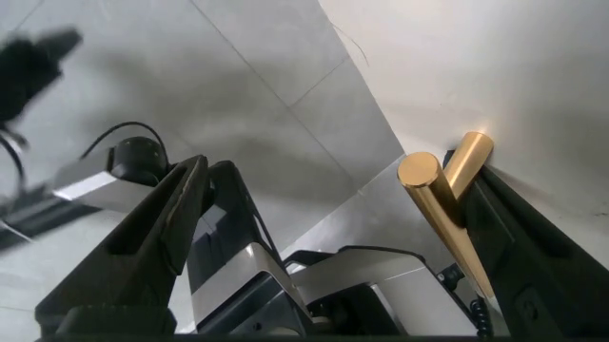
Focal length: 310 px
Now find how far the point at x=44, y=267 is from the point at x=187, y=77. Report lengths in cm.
47
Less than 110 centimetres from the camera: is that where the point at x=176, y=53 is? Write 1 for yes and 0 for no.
1
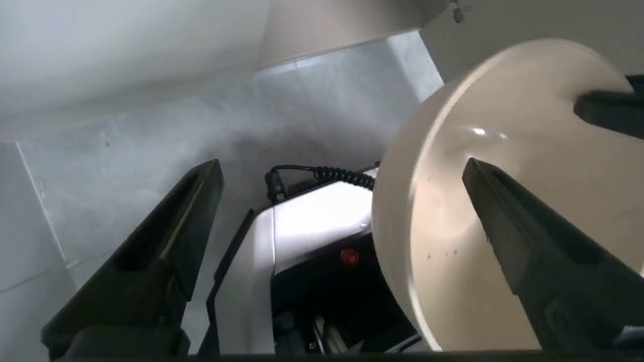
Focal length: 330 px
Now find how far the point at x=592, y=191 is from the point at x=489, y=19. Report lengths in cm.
50
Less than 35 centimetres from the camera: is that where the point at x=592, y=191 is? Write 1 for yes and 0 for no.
1
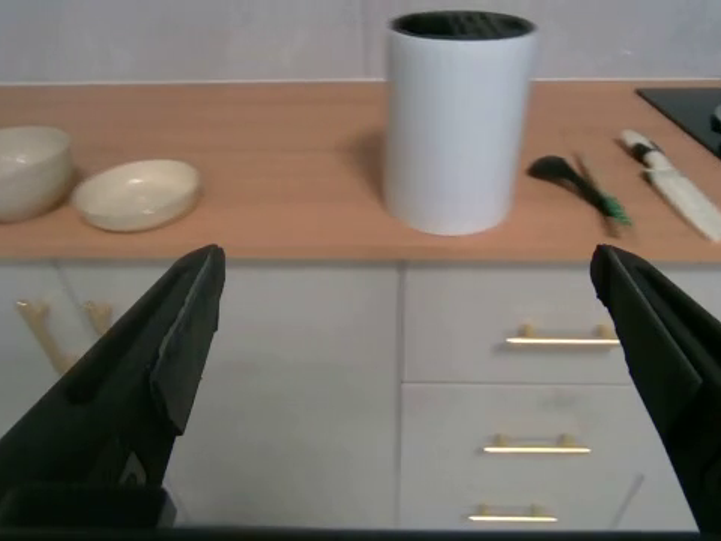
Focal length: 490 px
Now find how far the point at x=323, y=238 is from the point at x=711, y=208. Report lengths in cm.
42
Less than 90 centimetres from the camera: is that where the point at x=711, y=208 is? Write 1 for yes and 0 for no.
1
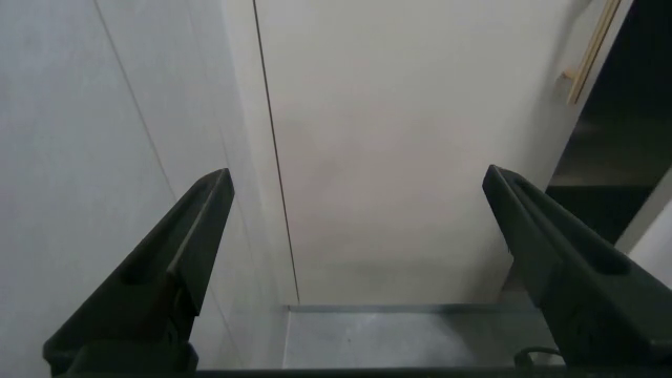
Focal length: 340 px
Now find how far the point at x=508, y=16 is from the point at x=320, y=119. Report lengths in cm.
23
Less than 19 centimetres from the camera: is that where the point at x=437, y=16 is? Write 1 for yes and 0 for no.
0
